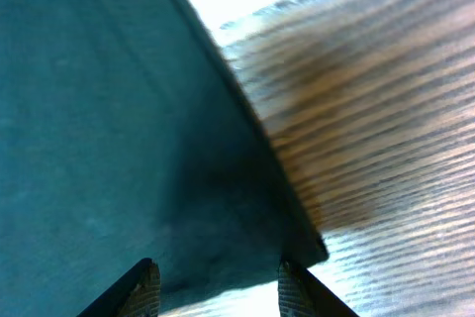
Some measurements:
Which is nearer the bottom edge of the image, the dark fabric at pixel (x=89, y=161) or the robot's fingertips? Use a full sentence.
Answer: The robot's fingertips are nearer the bottom of the image than the dark fabric at pixel (x=89, y=161).
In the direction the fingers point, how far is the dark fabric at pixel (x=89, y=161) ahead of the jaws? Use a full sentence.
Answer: Depth-wise, along the approach, the dark fabric at pixel (x=89, y=161) lies in front of the fingers by 0.027 m.
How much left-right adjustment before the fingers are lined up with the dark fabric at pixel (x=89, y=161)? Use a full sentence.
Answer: Relative to the jaws, the side-to-side position of the dark fabric at pixel (x=89, y=161) is 0.044 m left.
